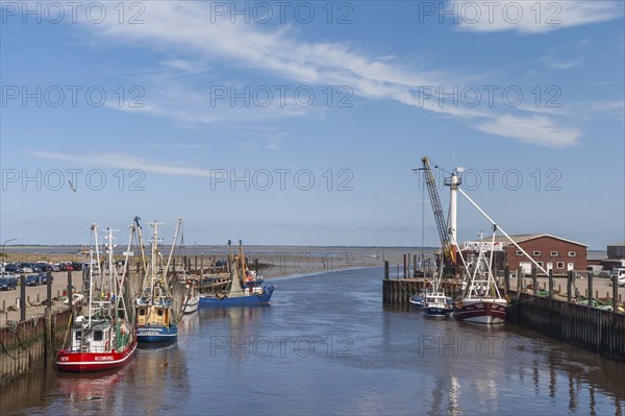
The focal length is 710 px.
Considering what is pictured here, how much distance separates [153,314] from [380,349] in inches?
783

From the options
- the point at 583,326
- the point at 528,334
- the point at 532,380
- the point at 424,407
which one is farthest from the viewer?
the point at 528,334

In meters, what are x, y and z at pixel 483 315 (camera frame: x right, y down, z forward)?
(18.32, 11.47, 75.88)

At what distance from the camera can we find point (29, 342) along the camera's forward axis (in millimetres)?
45188

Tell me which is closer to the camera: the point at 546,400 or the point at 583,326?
the point at 546,400

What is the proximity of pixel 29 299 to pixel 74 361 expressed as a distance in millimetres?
22189

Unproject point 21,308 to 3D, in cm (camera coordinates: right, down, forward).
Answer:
(-1877, 645, 4575)

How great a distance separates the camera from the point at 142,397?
137ft

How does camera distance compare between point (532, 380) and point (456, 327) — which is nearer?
point (532, 380)

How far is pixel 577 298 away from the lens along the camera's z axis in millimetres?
64438

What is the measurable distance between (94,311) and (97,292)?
11.6 meters

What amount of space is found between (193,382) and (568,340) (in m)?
33.8

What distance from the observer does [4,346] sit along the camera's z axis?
41188 millimetres

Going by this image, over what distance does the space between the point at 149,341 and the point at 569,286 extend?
120 ft

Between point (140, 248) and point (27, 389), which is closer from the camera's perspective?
point (27, 389)

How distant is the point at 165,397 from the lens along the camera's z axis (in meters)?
41.9

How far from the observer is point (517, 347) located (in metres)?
60.8

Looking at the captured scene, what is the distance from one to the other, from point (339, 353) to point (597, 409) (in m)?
21.8

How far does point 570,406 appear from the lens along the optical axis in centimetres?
4062

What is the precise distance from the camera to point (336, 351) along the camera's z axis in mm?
57594

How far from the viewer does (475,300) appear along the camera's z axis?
77.2 m

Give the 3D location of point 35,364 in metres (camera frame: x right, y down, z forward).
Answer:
(-17.98, 10.16, 46.12)

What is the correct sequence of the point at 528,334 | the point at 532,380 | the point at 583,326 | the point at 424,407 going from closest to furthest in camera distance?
the point at 424,407 < the point at 532,380 < the point at 583,326 < the point at 528,334
